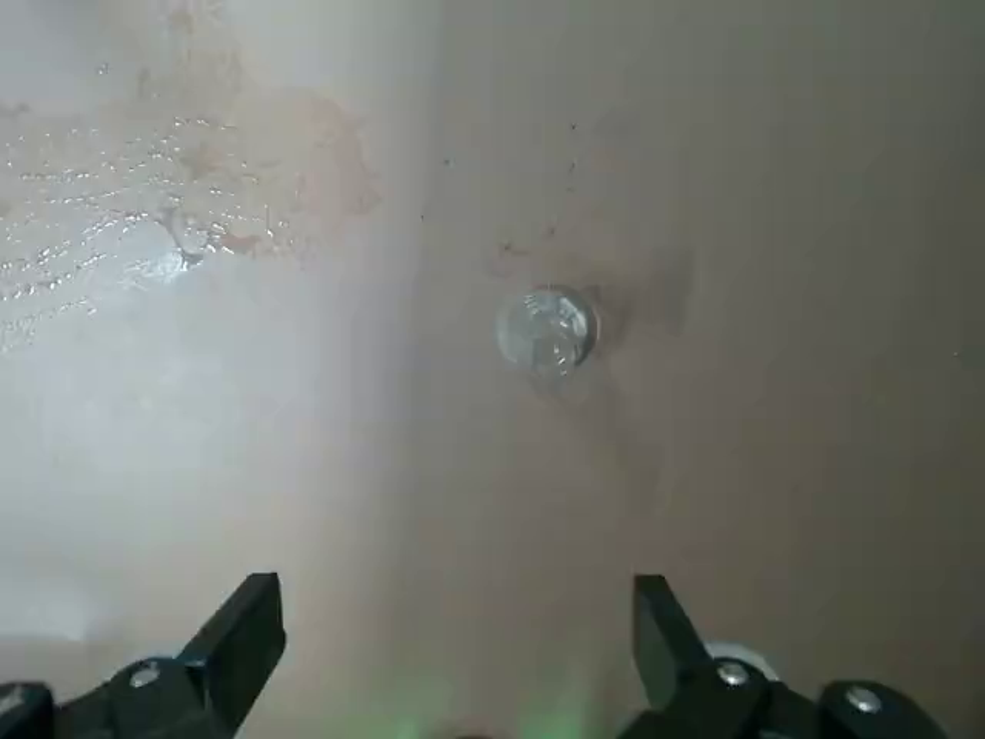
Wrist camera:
1. Distance of the flask from the lens?
58.8 centimeters
2. Before I do anything, I need to know how wide the flask is.
9.7 centimeters
